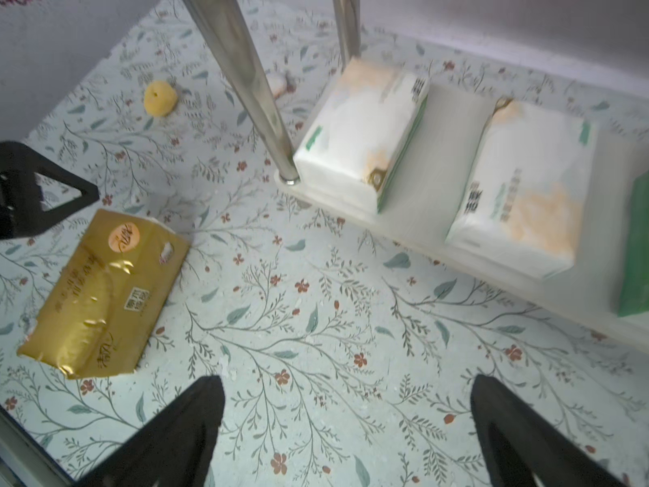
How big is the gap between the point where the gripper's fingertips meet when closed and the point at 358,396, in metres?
0.23

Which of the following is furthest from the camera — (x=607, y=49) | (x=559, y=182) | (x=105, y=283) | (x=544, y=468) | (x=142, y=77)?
(x=142, y=77)

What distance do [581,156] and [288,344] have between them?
0.33m

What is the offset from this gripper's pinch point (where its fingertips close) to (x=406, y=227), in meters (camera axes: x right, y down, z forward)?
(0.077, -0.065, 0.181)

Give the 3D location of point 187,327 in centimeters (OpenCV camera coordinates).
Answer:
(-16.7, 9.6, 35.3)

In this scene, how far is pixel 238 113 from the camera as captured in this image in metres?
0.46

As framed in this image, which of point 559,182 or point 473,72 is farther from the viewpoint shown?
point 473,72

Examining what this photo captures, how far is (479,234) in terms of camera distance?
8.55 inches

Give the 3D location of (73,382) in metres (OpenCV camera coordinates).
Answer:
(-0.299, 0.155, 0.356)

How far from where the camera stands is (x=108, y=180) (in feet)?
1.49

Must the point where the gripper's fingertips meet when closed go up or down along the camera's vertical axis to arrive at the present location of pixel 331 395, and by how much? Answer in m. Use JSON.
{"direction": "down", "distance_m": 0.104}

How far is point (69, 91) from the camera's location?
541mm

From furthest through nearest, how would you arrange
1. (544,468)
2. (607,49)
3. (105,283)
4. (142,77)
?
1. (142,77)
2. (607,49)
3. (105,283)
4. (544,468)

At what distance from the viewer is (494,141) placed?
22.9 cm

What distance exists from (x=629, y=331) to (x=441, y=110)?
271mm

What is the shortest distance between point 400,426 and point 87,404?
359mm

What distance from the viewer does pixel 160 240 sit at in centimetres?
33.9

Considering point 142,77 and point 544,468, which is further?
point 142,77

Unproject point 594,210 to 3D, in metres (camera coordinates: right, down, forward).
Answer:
(0.269, -0.031, 0.248)

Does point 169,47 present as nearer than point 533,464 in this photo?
No

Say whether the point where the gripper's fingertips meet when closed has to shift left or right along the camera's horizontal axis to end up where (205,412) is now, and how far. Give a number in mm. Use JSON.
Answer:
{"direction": "left", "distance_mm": 45}

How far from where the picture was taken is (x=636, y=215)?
0.738 ft

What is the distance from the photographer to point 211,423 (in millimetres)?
92

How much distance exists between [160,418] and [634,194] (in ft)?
1.27

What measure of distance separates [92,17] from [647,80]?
101.4 centimetres

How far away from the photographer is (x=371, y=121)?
252mm

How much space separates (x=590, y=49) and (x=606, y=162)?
0.24 meters
